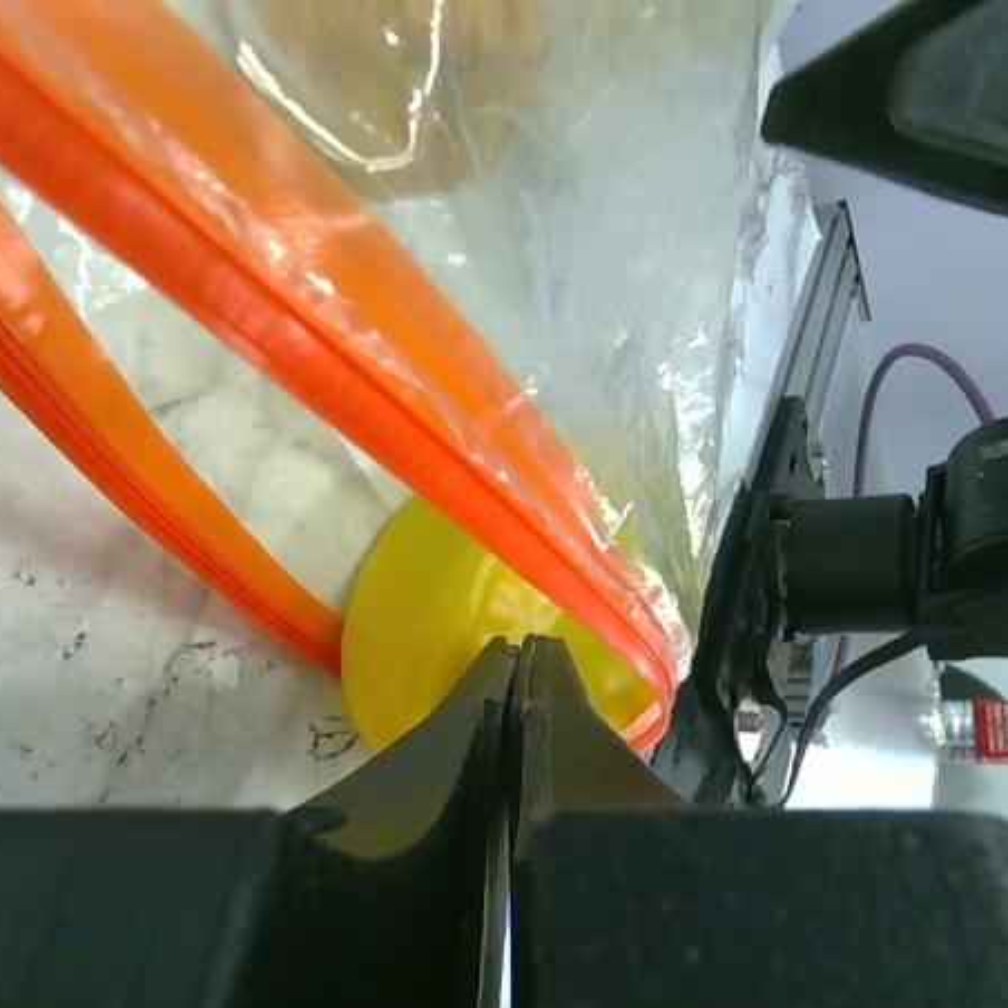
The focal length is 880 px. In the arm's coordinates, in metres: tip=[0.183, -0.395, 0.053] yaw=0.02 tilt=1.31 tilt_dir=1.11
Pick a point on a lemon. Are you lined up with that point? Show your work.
Lemon: at (427, 650)
Going straight down, the gripper lands at: (413, 658)
Error right in the image ≈ -0.002 m
Error up in the image ≈ 0.001 m
Image right, in the arm's axes = (cos(yaw), sin(yaw)) = (cos(0.02), sin(0.02)) = (1.000, 0.020)
Image up, in the arm's axes = (-sin(yaw), cos(yaw)) = (-0.020, 1.000)
Move = error right · image right + error up · image up = -0.002 · (1.000, 0.020) + 0.001 · (-0.020, 1.000) = (-0.002, 0.001) m
Target = tip + move = (0.183, -0.395) + (-0.002, 0.001) = (0.181, -0.394) m
Distance to move = √((-0.002)² + 0.001²) = 0.002 m
Lined up (within 0.02 m)? 0.002 < 0.02, so yes
